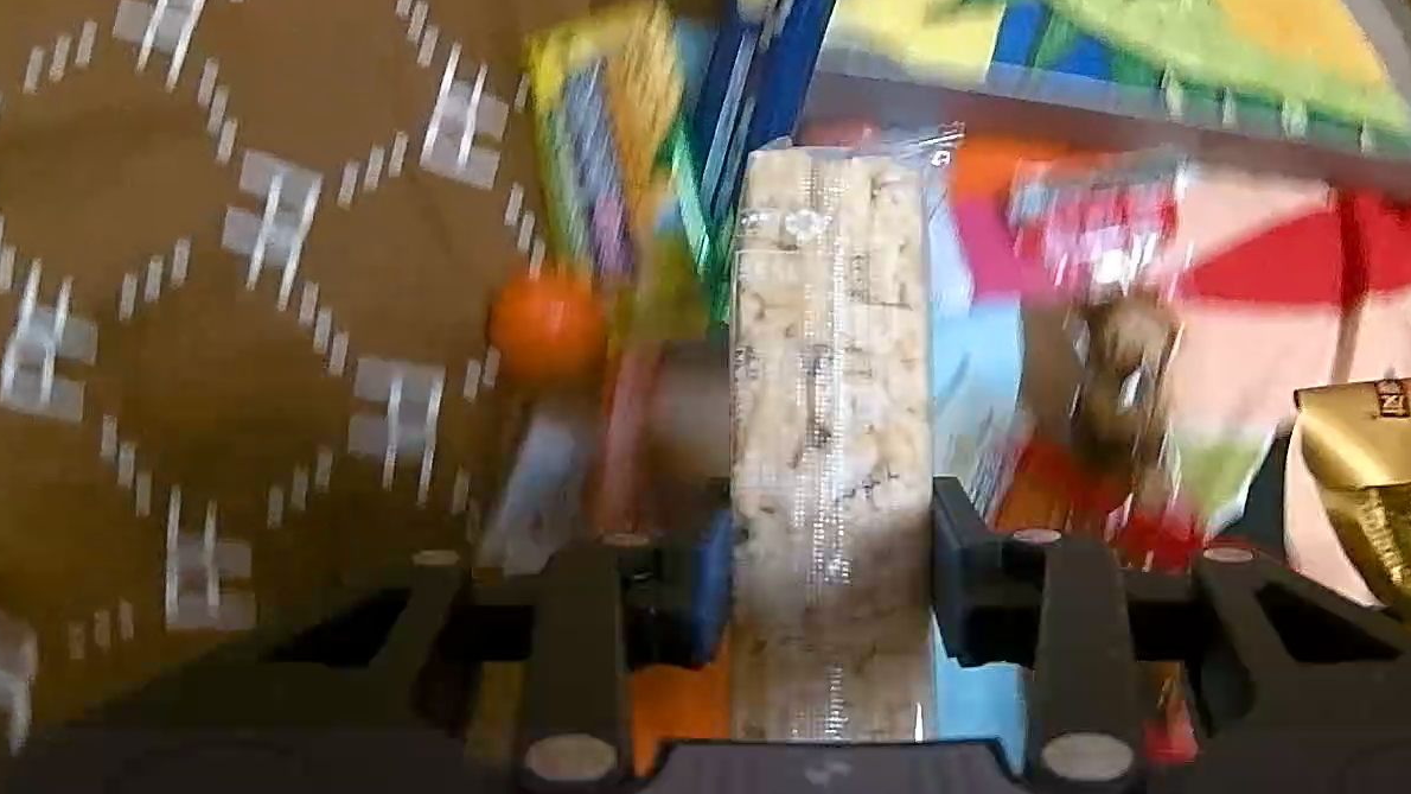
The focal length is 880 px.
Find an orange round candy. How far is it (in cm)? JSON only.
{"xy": [547, 324], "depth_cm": 23.4}
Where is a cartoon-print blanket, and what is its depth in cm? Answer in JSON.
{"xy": [1359, 251], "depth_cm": 33.1}
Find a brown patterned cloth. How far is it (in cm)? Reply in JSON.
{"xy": [173, 61], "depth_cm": 18.9}
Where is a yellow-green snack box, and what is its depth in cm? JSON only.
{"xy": [612, 132], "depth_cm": 26.8}
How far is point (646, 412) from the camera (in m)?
0.231
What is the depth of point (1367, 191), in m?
0.345
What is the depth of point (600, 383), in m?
0.240
